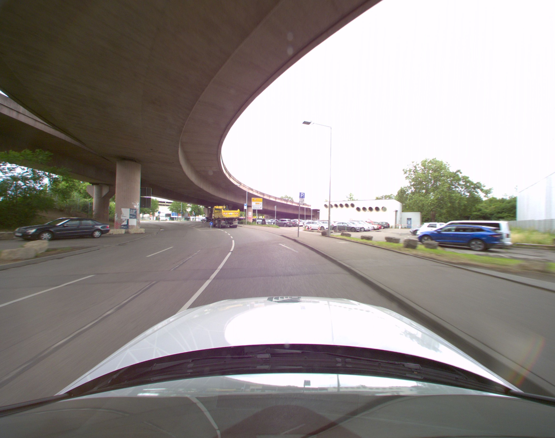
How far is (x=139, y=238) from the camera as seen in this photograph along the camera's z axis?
1700 cm

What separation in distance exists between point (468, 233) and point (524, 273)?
1050 cm

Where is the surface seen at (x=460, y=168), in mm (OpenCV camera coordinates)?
(43836, -11917, 50739)

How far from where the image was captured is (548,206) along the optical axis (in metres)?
28.3

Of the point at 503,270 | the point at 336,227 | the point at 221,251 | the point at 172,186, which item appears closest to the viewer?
the point at 503,270

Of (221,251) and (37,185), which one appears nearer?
(221,251)

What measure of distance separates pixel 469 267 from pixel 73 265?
12.8 m

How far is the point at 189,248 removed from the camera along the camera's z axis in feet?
36.7

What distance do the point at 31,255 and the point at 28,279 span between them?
3.67 m

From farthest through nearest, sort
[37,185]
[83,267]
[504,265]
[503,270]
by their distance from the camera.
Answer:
1. [37,185]
2. [83,267]
3. [504,265]
4. [503,270]

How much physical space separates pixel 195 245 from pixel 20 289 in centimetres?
776

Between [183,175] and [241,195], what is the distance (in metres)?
25.0

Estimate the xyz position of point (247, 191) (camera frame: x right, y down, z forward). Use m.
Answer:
(-6.62, -5.13, 40.40)

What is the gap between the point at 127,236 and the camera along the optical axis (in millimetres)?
17845

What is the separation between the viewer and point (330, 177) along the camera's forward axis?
1559 cm

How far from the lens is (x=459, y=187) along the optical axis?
5047 cm

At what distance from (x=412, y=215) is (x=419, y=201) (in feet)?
19.3

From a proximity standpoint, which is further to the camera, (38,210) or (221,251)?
(38,210)

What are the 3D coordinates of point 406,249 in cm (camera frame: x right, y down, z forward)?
(507, 127, 843)

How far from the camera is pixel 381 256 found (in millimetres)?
7506

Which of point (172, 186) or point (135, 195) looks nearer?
point (135, 195)

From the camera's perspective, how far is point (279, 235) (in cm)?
1778

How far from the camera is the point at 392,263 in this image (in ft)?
20.3
